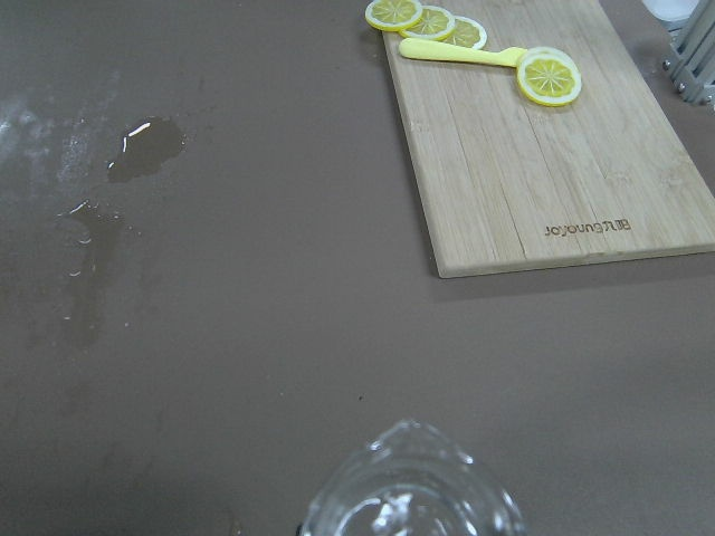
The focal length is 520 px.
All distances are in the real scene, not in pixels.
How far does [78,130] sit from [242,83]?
0.152 m

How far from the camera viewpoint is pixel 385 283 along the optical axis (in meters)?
0.390

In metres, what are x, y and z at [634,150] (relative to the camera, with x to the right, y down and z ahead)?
(0.239, -0.101, 0.448)

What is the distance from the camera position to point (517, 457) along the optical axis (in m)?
0.331

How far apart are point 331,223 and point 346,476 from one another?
192 mm

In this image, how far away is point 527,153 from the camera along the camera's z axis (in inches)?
17.36

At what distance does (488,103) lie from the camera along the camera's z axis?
18.53 inches

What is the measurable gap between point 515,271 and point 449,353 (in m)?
0.088

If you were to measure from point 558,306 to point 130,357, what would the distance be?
1.014 ft

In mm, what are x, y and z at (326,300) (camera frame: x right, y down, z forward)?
(-24, 26, 381)

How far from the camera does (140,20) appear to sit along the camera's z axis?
0.535 m

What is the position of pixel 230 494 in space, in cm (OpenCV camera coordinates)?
(-7.8, 13.8, 31.3)

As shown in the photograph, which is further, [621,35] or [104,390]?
[621,35]

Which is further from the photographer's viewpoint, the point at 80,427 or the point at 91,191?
the point at 91,191

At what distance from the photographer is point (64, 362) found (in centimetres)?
35.0

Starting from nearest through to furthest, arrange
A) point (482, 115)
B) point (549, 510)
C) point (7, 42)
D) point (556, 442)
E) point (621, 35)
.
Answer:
point (549, 510), point (556, 442), point (482, 115), point (7, 42), point (621, 35)

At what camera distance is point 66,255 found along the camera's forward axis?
39.1 centimetres

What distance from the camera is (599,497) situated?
321 millimetres

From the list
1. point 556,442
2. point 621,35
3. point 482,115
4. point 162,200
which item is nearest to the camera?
point 556,442

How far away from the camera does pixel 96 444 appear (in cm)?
32.4

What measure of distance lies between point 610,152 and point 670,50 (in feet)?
0.518

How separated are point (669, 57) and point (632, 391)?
1.151ft

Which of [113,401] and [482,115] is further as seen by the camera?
[482,115]
